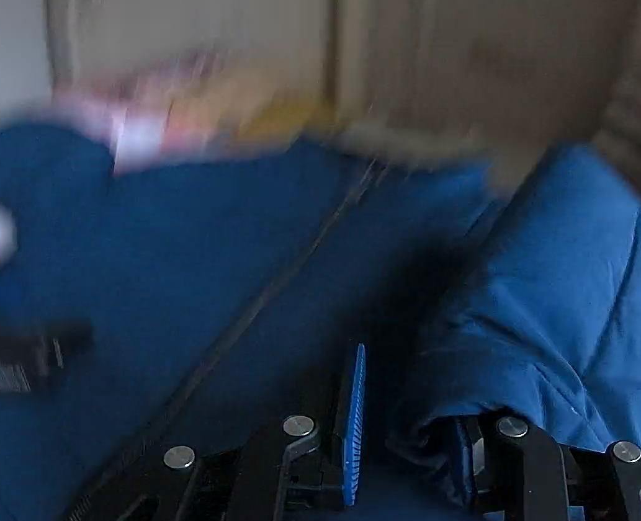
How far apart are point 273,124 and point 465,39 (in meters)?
0.54

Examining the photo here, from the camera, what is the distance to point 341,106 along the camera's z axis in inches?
39.46

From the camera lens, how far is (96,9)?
120.8 cm

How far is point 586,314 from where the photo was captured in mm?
115

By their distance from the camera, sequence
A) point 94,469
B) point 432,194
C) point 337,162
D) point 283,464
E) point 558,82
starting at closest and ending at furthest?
point 283,464 → point 94,469 → point 432,194 → point 337,162 → point 558,82

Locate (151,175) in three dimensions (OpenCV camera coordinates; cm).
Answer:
(-15.3, -7.4, 31.7)

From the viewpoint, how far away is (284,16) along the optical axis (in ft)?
3.16

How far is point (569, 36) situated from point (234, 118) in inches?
33.70

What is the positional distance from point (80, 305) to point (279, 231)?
143 millimetres

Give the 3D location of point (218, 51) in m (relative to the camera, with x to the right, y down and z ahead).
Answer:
(-0.307, -0.580, 0.942)

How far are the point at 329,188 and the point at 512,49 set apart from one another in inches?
32.13

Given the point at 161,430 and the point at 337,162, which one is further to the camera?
the point at 337,162

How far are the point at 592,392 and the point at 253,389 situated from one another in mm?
143

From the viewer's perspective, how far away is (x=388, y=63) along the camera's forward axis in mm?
938

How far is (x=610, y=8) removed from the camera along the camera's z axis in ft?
1.88

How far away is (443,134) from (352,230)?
68.3 cm

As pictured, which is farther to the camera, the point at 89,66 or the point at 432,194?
the point at 89,66

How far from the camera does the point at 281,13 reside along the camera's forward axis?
0.96m

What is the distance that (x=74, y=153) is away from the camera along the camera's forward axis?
0.33m

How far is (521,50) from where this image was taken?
30.08 inches

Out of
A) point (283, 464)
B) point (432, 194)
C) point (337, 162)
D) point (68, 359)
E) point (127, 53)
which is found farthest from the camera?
point (127, 53)

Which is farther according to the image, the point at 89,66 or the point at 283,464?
the point at 89,66

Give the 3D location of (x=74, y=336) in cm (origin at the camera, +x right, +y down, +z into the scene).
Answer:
(-14.3, 4.2, 18.6)
